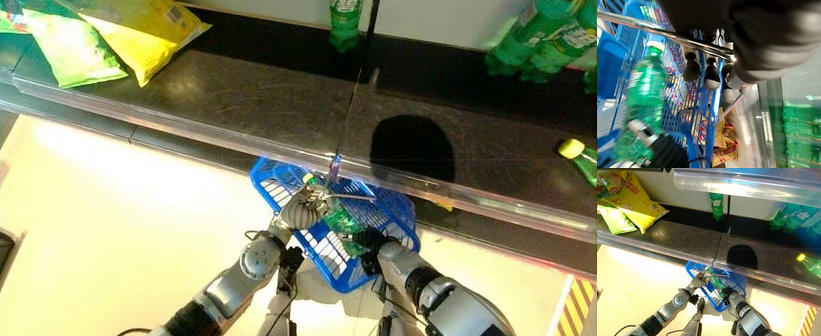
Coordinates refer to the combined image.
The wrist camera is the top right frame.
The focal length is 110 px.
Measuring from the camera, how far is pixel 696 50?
0.116 metres

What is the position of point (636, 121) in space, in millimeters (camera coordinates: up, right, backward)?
(-49, -116, -171)

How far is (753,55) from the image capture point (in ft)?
0.198

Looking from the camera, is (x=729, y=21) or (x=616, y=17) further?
(x=616, y=17)

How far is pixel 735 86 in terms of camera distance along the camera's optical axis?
10.2 cm

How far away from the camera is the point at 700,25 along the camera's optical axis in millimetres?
77

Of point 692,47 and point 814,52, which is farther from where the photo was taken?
point 692,47

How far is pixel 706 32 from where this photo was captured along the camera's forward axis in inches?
3.87

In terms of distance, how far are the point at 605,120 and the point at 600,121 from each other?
1.0cm

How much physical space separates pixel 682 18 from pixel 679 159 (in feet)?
0.635

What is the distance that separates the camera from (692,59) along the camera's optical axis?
0.124m

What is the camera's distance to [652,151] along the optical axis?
0.546 ft

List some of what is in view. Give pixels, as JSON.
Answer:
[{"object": "green bottle", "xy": [644, 94]}]

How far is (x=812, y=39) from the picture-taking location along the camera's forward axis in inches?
1.79

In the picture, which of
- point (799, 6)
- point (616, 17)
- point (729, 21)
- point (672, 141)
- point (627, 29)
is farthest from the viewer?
point (627, 29)

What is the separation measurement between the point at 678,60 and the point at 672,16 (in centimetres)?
34.0

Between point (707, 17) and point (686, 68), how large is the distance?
62mm

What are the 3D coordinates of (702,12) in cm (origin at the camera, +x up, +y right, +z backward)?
(4.5, -0.5, -6.4)
